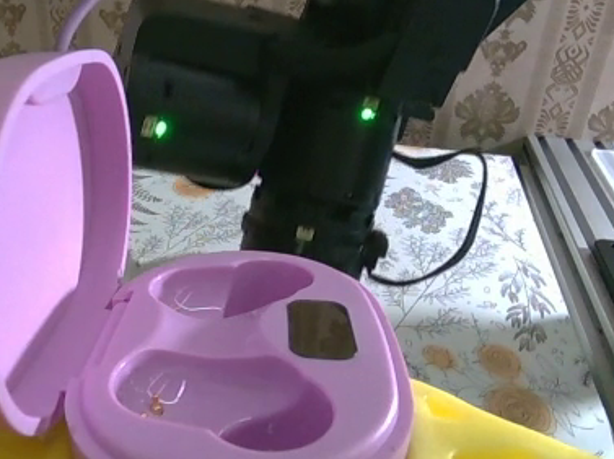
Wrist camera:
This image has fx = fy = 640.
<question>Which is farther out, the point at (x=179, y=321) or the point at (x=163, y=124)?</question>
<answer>point at (x=163, y=124)</answer>
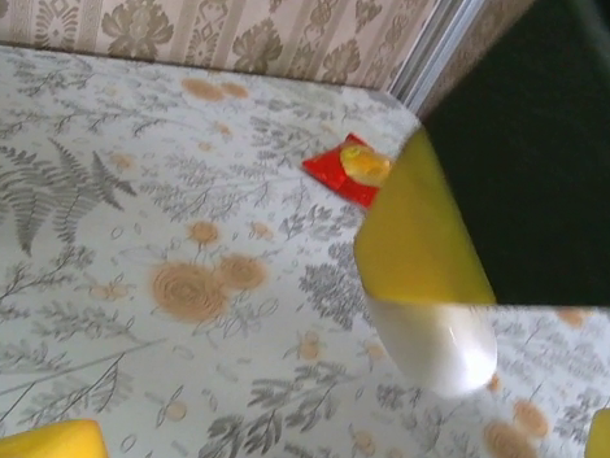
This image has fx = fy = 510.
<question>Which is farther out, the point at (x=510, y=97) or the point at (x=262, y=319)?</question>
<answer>point at (x=262, y=319)</answer>
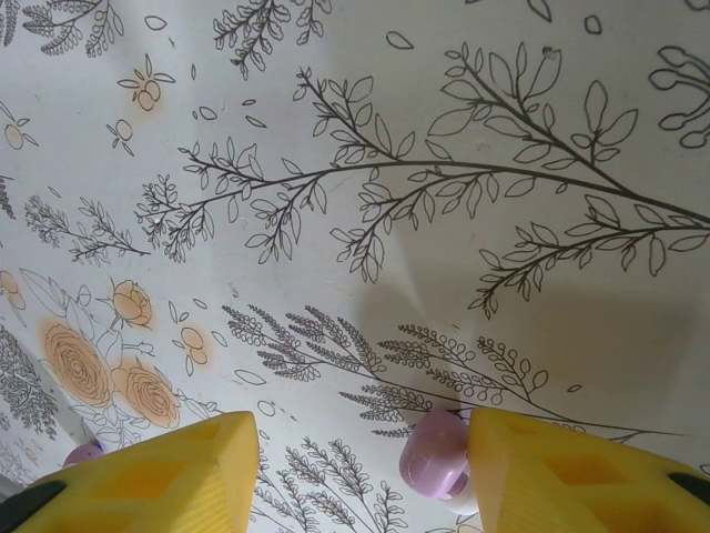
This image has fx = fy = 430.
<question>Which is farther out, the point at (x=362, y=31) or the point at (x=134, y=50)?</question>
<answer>point at (x=134, y=50)</answer>
